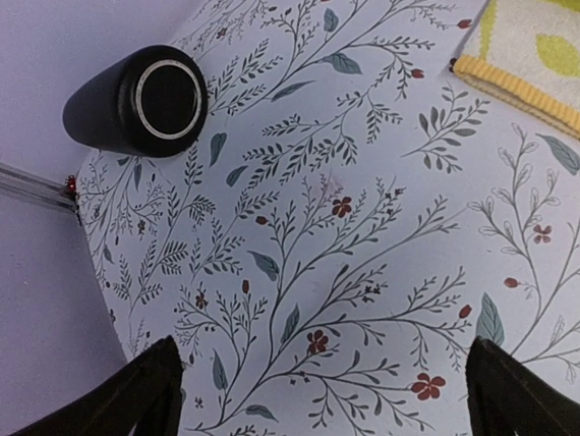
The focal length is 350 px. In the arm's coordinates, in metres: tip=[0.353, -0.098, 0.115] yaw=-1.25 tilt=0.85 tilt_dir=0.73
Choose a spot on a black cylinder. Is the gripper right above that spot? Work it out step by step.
Black cylinder: pixel (137, 100)
Where the gripper would land: (402, 327)
Offset right in the image ≈ -0.174 m
Offset up in the image ≈ 0.158 m
Image right, in the arm's axes = (cos(yaw), sin(yaw)) = (cos(-1.25), sin(-1.25)) = (0.315, -0.949)
Image up, in the arm's axes = (-sin(yaw), cos(yaw)) = (0.949, 0.315)
Move = offset right × image right + offset up × image up = -0.174 × (0.315, -0.949) + 0.158 × (0.949, 0.315) = (0.095, 0.215) m
New position = tip + move = (0.353, -0.098) + (0.095, 0.215) = (0.448, 0.117) m
Distance to move = √(0.095² + 0.215²) = 0.235 m
Lined up (within 0.02 m)? 0.235 ≥ 0.02, so no
